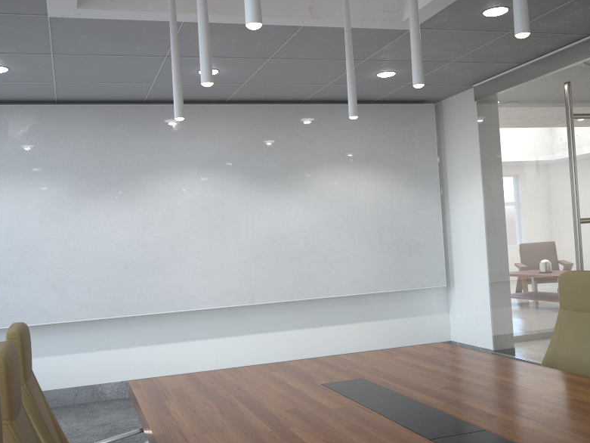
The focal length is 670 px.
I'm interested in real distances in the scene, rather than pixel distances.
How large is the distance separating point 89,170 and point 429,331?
16.2 ft

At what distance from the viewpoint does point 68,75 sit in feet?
21.7

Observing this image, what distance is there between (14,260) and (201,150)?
2.47 meters

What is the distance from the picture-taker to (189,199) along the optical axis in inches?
315

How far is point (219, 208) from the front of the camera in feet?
26.7

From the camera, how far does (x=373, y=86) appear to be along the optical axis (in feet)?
26.5

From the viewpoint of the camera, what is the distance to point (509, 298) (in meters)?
7.98

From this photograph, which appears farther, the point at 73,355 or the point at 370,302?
the point at 370,302

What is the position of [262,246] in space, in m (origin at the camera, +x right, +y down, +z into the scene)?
(-0.40, 0.30, 8.28)

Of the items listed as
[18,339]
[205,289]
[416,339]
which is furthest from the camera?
[416,339]

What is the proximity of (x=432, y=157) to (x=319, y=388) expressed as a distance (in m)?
5.94

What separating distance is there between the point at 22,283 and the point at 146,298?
137 cm

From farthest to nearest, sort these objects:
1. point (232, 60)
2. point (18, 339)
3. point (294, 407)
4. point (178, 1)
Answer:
point (232, 60) → point (178, 1) → point (294, 407) → point (18, 339)

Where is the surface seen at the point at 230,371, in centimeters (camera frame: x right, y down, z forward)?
(-42, 99, 438)

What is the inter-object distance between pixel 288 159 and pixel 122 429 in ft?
12.4

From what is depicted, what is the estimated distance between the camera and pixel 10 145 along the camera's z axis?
7.40 meters

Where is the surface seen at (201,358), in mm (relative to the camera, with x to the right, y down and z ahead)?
(-1152, 1686, 8171)

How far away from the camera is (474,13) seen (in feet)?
18.5

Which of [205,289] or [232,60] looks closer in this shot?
[232,60]

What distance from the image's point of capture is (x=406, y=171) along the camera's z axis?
896 cm

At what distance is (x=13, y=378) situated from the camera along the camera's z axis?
241 cm

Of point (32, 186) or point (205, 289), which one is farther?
point (205, 289)

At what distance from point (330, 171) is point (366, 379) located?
4995mm
